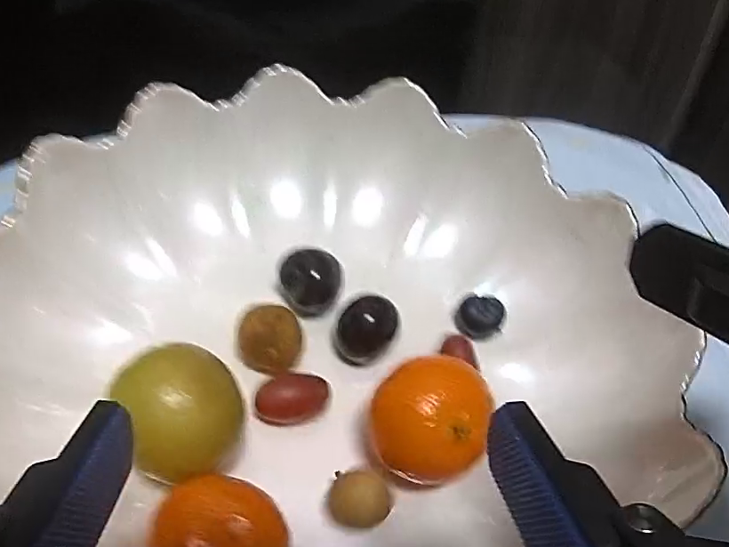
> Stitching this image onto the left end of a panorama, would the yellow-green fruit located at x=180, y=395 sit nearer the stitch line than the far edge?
no
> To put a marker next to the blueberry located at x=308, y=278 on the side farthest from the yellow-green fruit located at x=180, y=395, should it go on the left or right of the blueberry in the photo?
right
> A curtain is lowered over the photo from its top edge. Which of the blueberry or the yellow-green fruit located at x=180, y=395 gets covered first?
the blueberry
